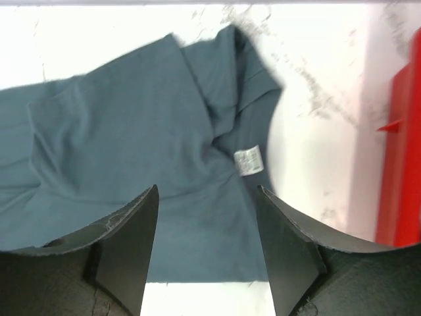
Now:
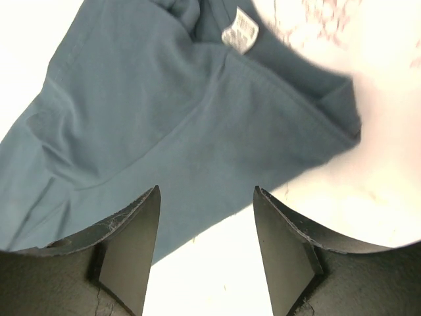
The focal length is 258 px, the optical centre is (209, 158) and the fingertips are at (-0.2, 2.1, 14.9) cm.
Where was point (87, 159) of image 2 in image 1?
[74, 172]
